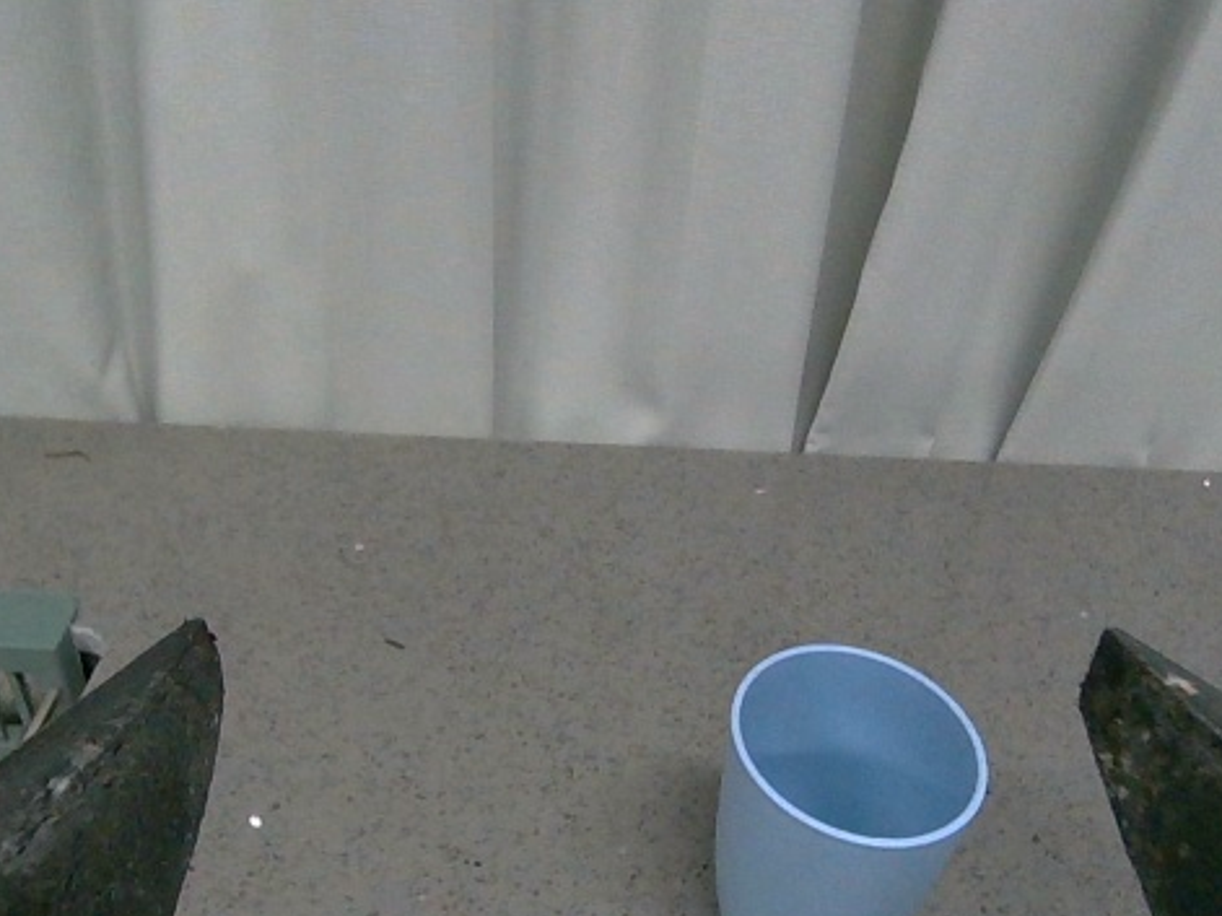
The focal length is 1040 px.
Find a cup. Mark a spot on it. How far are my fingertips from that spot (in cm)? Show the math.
Where the fingertips would meet: at (654, 657), depth ≈ 10.2 cm
Cup: at (857, 766), depth ≈ 36.7 cm
Forward = object depth - fingertip depth = 36.7 - 10.2 = 26.5 cm
Right of the fingertips ≈ 9.9 cm
Down from the fingertips ≈ 8.7 cm
Distance = √(forward² + right² + down²) = √(26.5² + 9.9² + 8.7²) = 29.6 cm
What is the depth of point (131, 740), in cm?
8.0
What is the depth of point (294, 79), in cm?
52.6
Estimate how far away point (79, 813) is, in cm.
7.3
